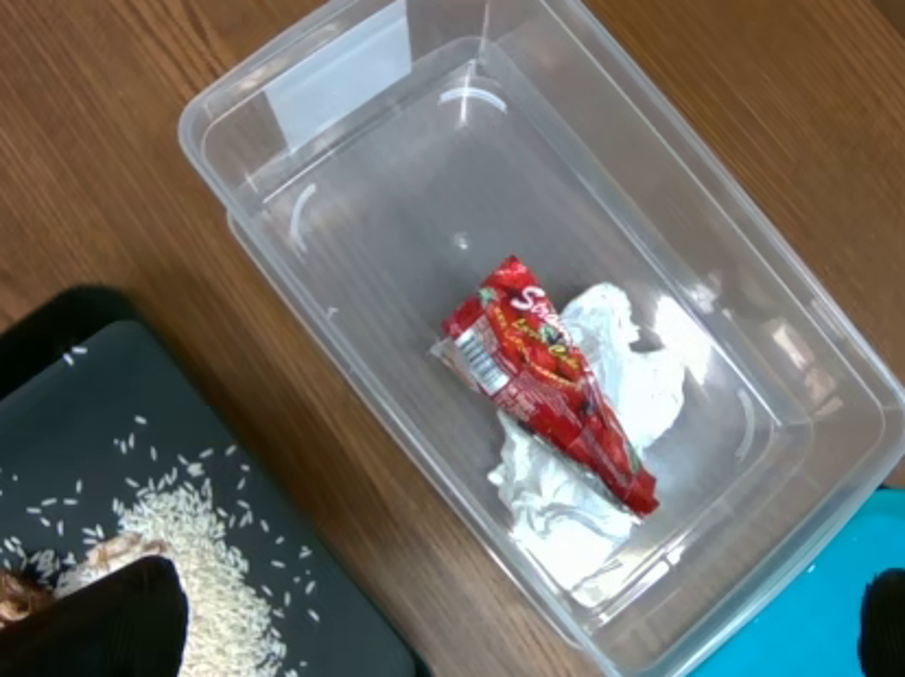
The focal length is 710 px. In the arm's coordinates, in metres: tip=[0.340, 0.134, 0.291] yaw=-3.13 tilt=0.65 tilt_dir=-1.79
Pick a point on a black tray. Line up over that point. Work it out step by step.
Black tray: pixel (12, 429)
Where the gripper would land: (430, 504)
Offset right in the picture ≈ -0.213 m
Offset up in the picture ≈ 0.035 m
Picture right, in the arm's axes = (cos(yaw), sin(yaw)) = (cos(-3.13), sin(-3.13)) = (-1.000, -0.012)
Picture up, in the arm's axes = (-sin(yaw), cos(yaw)) = (0.012, -1.000)
Move = offset right × picture right + offset up × picture up = -0.213 × (-1.000, -0.012) + 0.035 × (0.012, -1.000) = (0.213, -0.032) m
New position = tip + move = (0.340, 0.134) + (0.213, -0.032) = (0.553, 0.102) m
Distance to move = √(0.213² + (-0.032)²) = 0.215 m
Lined up before the move (within 0.02 m)? 0.215 ≥ 0.02, so no
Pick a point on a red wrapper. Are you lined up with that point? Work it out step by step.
Red wrapper: pixel (512, 352)
Where the gripper would land: (430, 504)
Offset right in the picture ≈ 0.034 m
Offset up in the picture ≈ 0.074 m
Picture right, in the arm's axes = (cos(yaw), sin(yaw)) = (cos(-3.13), sin(-3.13)) = (-1.000, -0.012)
Picture up, in the arm's axes = (-sin(yaw), cos(yaw)) = (0.012, -1.000)
Move = offset right × picture right + offset up × picture up = 0.034 × (-1.000, -0.012) + 0.074 × (0.012, -1.000) = (-0.033, -0.074) m
New position = tip + move = (0.340, 0.134) + (-0.033, -0.074) = (0.307, 0.060) m
Distance to move = √((-0.033)² + (-0.074)²) = 0.081 m
Lined up (within 0.02 m)? 0.081 ≥ 0.02, so no
